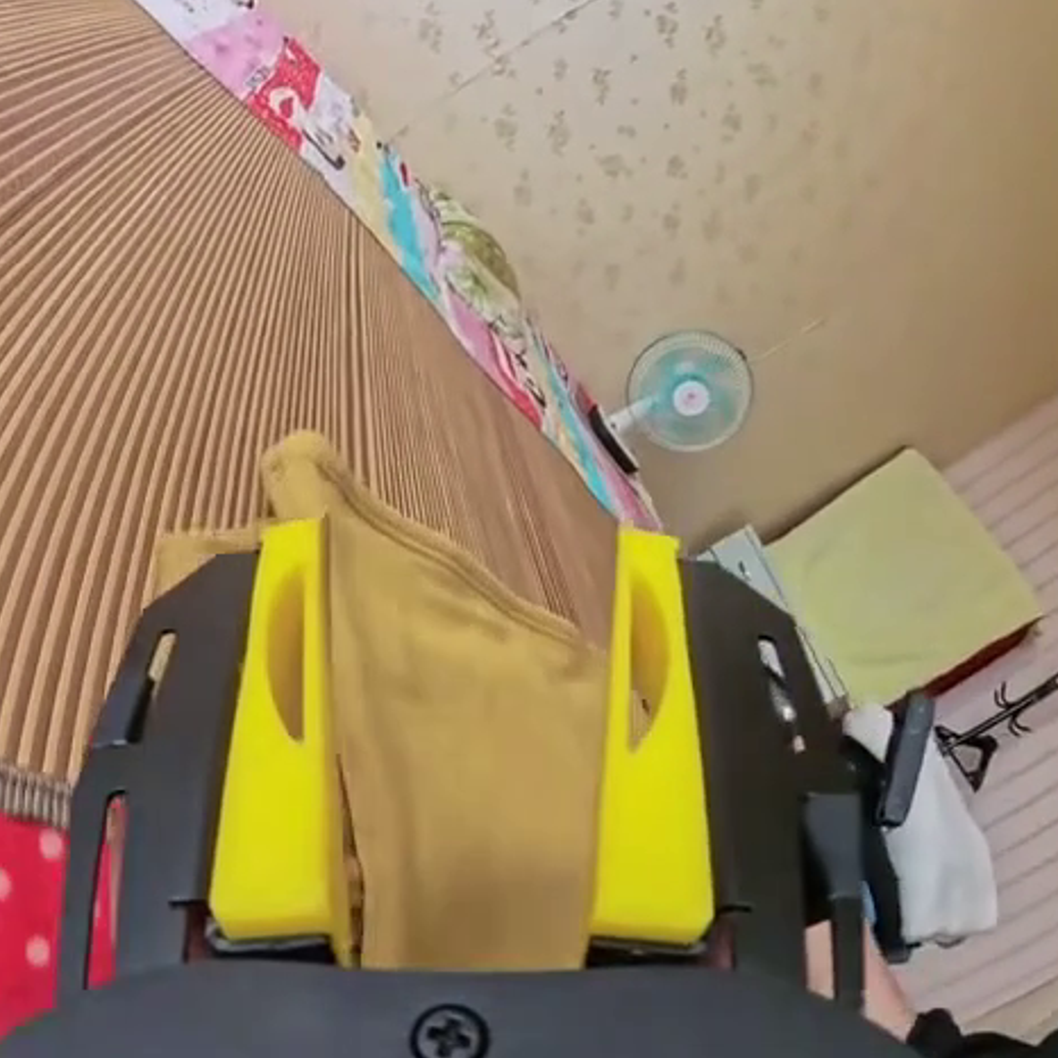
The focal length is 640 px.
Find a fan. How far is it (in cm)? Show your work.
Location: (686, 393)
Endpoints: (636, 363), (716, 444)
Size in the image = sqrt((716 - 636)^2 + (444 - 363)^2) = 114 px
True size ≈ 38.2 cm
Depth = focal length * true size / size in the image = 640 * 38.2 / 114 = 214.5 cm
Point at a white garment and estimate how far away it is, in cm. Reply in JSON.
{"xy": [943, 861], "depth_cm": 77.9}
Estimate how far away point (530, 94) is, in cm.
156.1
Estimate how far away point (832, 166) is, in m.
1.824
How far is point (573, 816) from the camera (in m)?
0.532
